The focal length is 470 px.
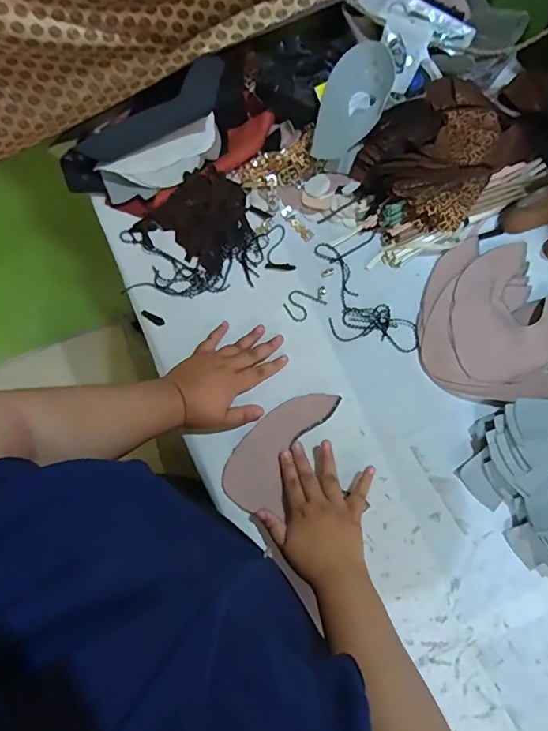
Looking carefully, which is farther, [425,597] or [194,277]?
[194,277]

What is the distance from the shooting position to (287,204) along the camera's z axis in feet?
2.282

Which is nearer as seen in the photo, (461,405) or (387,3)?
(461,405)

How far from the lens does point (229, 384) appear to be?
1.982ft

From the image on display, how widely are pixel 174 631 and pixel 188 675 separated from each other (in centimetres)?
2.2

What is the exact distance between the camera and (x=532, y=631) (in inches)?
21.28

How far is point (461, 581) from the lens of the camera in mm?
560

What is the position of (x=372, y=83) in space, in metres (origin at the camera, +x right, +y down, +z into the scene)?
(0.138, -0.395, 0.660)

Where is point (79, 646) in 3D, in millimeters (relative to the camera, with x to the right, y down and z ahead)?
(-85, 123, 209)

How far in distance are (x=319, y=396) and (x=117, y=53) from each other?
599 millimetres

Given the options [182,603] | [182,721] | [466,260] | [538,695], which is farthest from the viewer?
[466,260]

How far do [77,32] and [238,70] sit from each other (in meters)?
0.224

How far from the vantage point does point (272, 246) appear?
2.230ft

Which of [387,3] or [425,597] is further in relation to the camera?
[387,3]

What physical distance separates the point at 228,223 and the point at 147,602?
54.0 centimetres

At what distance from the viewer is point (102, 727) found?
193mm

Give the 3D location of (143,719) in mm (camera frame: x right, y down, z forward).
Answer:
(-56, 151, 203)

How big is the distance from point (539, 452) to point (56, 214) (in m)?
1.038

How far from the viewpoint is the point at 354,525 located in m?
0.547

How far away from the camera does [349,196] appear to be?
0.678 metres

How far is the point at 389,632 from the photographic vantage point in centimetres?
46.7

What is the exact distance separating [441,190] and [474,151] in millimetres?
66

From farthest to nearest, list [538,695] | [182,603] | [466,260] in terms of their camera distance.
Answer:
[466,260]
[538,695]
[182,603]
